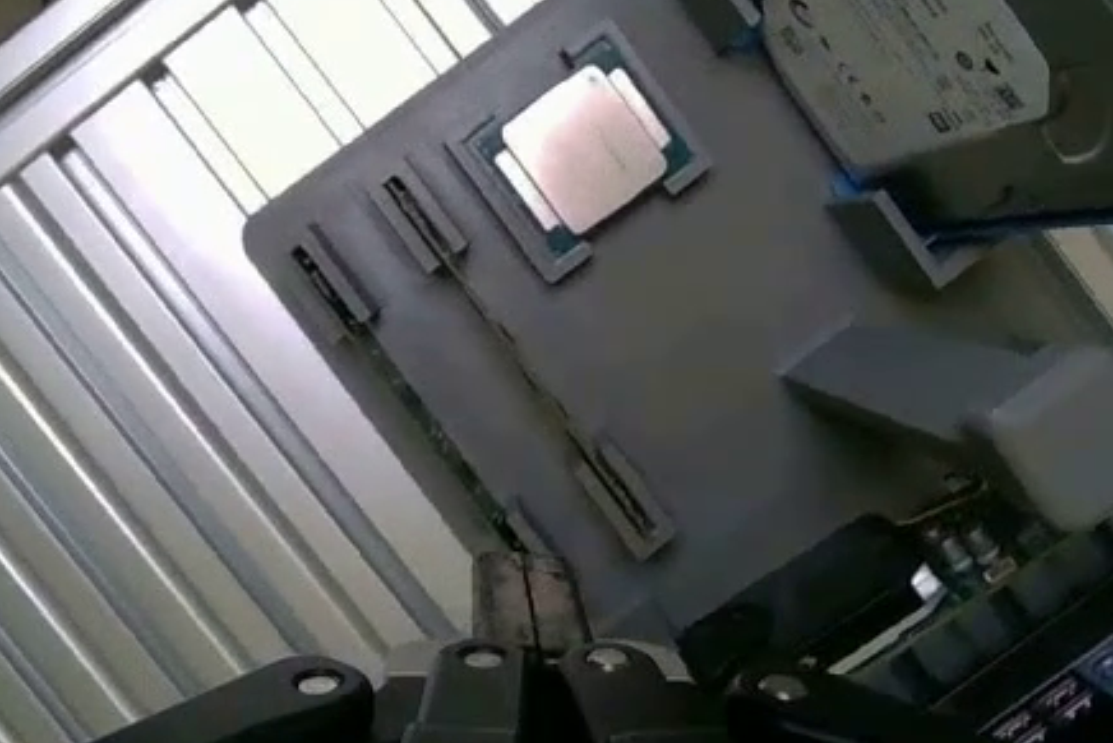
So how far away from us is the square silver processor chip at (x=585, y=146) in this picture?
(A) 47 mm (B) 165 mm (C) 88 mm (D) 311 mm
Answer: D
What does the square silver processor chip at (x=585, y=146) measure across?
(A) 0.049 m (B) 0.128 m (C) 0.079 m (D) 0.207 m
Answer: A
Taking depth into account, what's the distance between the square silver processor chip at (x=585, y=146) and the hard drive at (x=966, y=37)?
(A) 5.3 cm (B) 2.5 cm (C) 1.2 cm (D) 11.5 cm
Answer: D
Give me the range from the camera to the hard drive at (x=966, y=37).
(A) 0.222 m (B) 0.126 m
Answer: A
